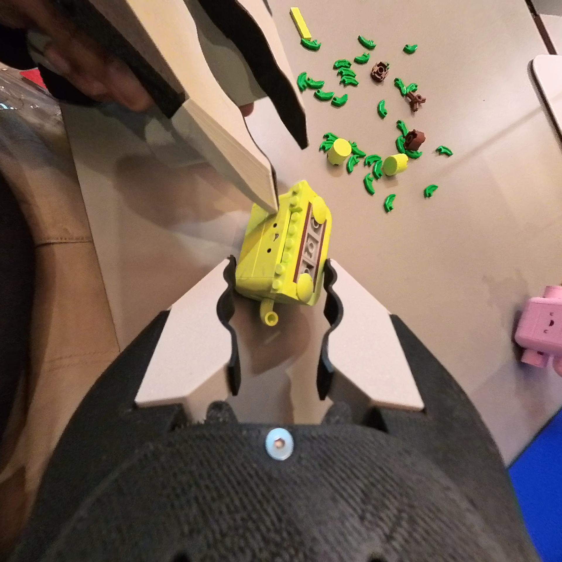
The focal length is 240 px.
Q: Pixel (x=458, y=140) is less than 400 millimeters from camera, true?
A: yes
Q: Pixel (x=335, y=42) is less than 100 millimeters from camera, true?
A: no
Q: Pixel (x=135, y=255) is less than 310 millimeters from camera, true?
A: yes
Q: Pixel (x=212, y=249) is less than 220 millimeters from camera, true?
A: yes
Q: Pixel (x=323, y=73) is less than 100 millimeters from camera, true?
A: no
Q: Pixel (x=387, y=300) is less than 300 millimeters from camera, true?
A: yes
